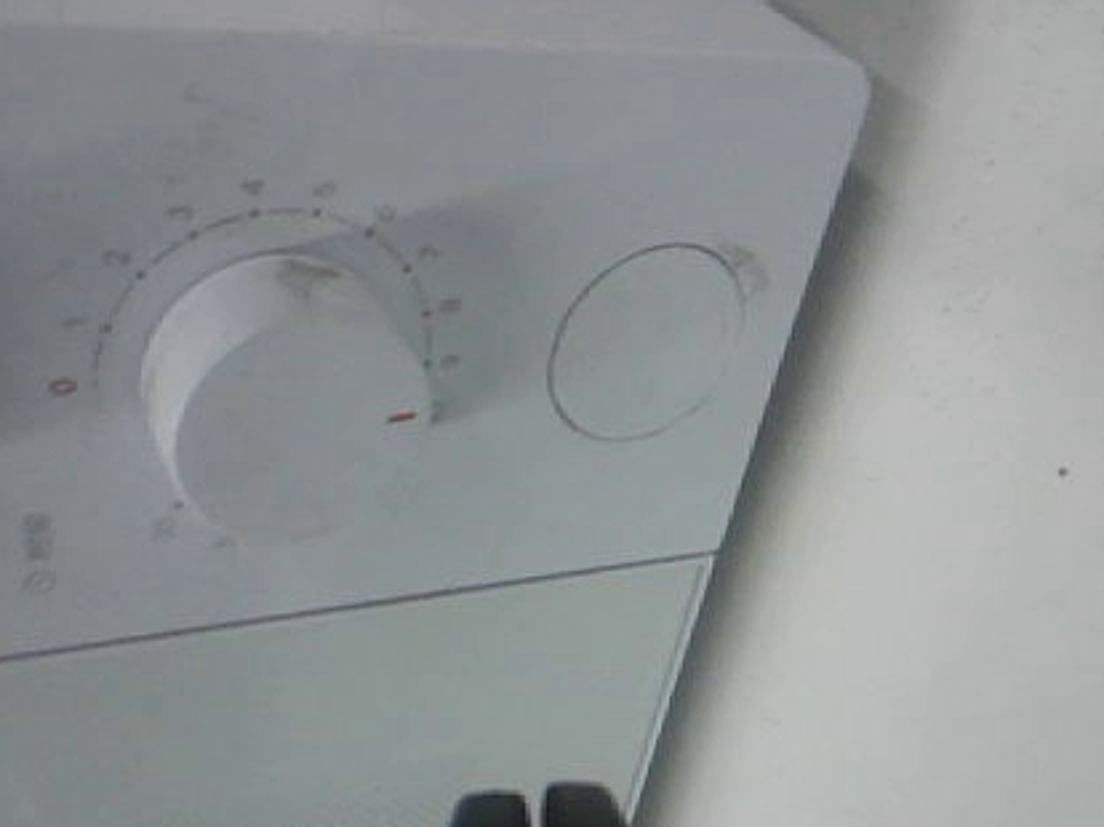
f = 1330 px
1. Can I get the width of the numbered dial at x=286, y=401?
I'd estimate 3.4cm.
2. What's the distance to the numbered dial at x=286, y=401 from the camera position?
That's 17.3cm.
